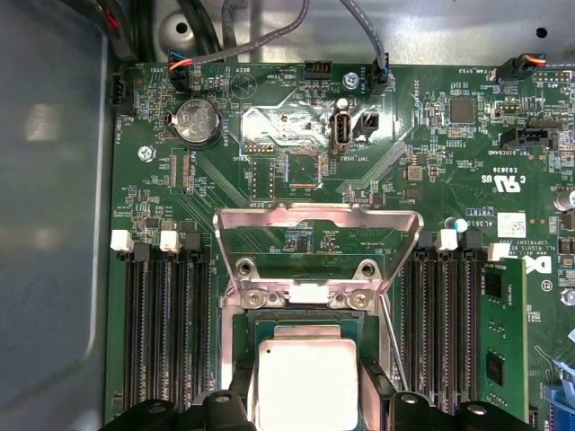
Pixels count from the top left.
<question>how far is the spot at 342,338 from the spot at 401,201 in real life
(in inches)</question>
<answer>Estimated: 2.6 in.</answer>
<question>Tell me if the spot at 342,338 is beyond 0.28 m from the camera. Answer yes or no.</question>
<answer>no</answer>
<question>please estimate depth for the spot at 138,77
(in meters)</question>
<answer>I'd estimate 0.166 m.</answer>
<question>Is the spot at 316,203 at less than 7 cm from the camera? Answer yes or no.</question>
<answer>no</answer>
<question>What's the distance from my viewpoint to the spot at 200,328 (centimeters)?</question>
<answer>15.9 cm from the camera.</answer>
